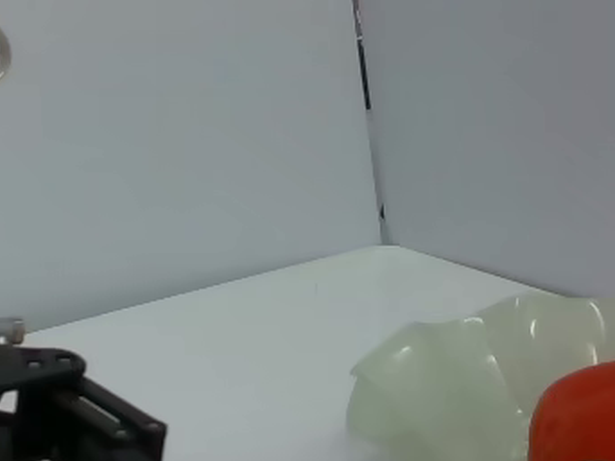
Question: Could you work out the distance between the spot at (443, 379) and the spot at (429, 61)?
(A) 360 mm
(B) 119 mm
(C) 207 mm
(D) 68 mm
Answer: (A)

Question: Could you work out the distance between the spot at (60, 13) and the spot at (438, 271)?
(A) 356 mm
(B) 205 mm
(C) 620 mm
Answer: (A)

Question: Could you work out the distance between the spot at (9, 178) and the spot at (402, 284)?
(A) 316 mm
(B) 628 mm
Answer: (A)

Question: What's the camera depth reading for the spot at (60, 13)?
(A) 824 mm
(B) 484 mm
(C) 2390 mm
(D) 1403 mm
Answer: (A)

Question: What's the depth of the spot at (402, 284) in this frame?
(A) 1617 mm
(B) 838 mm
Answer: (B)

